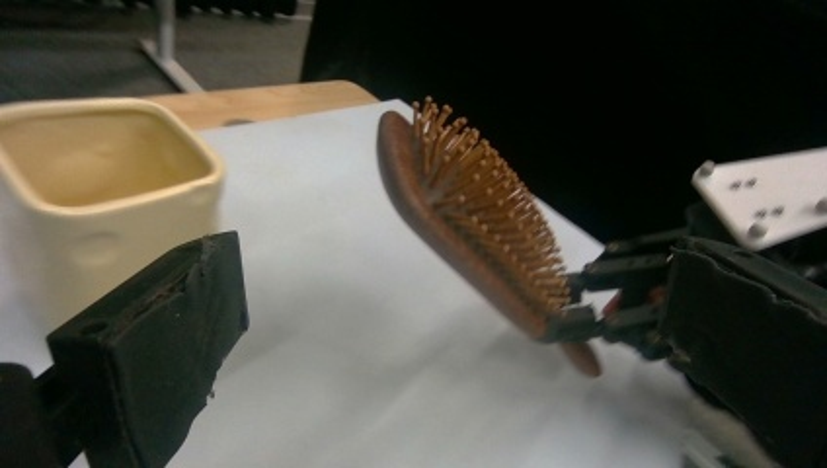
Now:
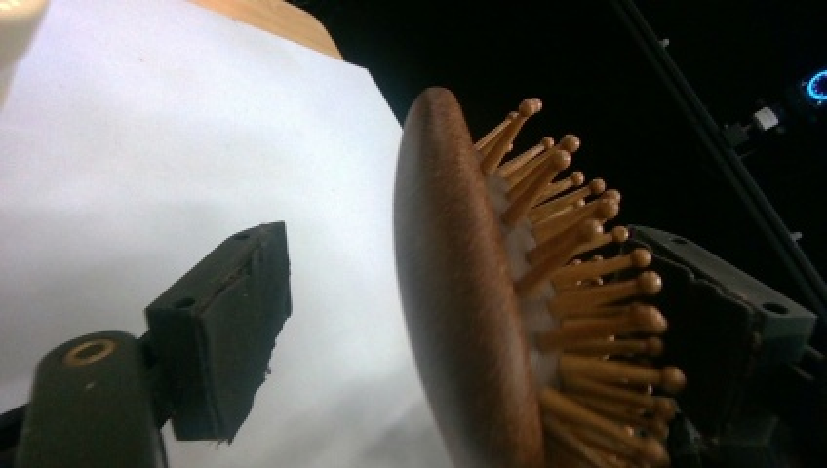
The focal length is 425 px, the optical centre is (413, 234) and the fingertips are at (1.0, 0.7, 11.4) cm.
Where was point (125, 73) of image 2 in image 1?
[248, 183]
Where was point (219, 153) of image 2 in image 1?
[316, 205]
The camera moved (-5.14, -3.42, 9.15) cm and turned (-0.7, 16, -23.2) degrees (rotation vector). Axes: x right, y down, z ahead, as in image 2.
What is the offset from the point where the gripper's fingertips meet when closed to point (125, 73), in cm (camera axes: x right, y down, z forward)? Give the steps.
Match in image 1: (248, 183)
Lens distortion: small, but the point shifts too little to triangulate reliably
Depth ≈ 23.7 cm
Right of the camera ≈ -16.3 cm
Down from the camera ≈ -9.1 cm
Offset = (right, down, depth) − fingertips = (-16.3, -9.1, 23.7) − (1.0, 0.7, 11.4) = (-17.3, -9.8, 12.3) cm
Would the fingertips close on that exact spot? no
